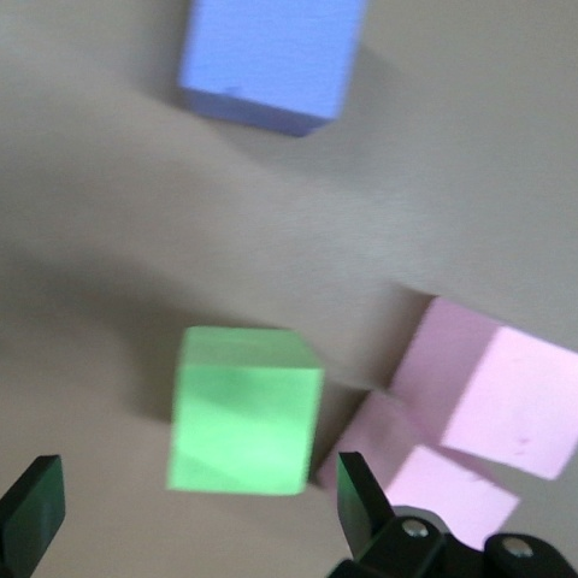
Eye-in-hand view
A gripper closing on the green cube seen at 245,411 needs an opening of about 2.5 inches.
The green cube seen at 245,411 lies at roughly 7.9 inches from the camera.
